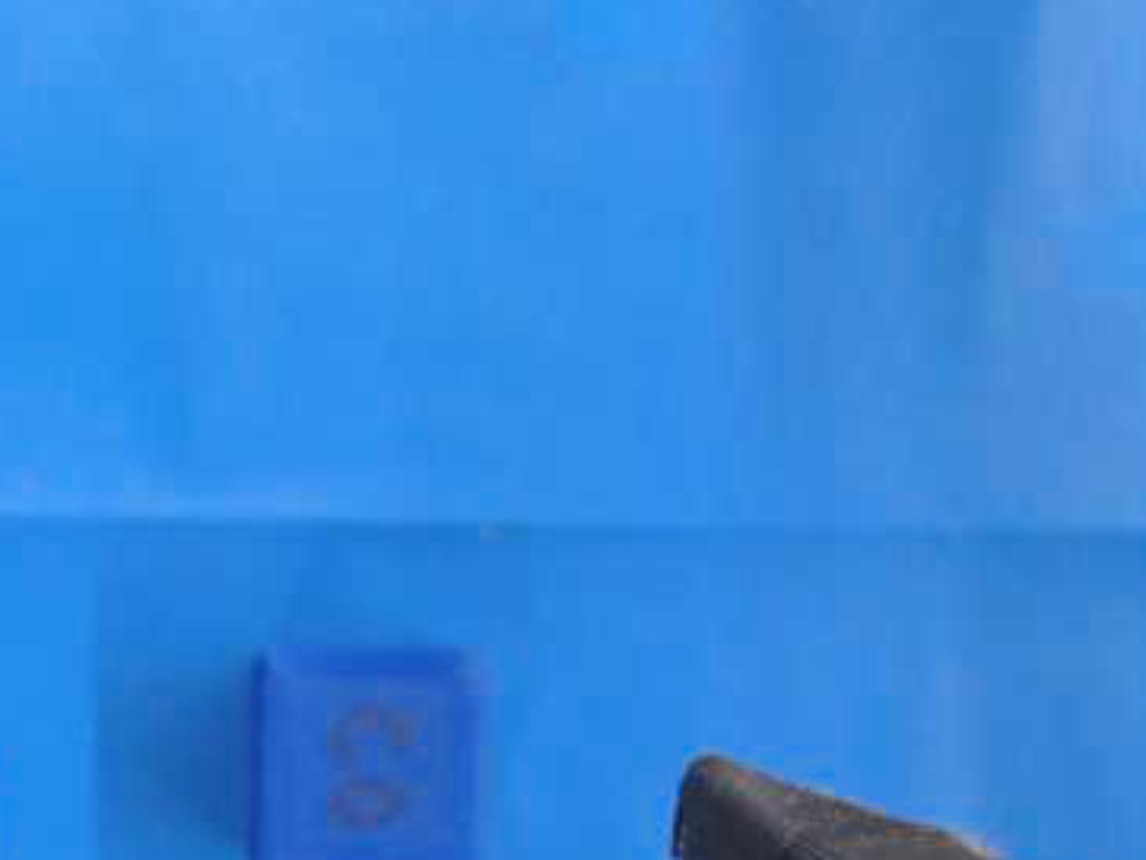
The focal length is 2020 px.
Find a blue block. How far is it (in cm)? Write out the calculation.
Location: (360, 769)
Endpoints: (249, 766), (477, 766)
Size in the image = 477 - 249 = 228 px
True size ~ 3.8 cm
Distance = focal length * true size / size in the image = 2020 * 3.8 / 228 = 33.7 cm
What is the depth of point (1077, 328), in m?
0.381
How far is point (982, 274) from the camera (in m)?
0.381
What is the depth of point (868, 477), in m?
0.382
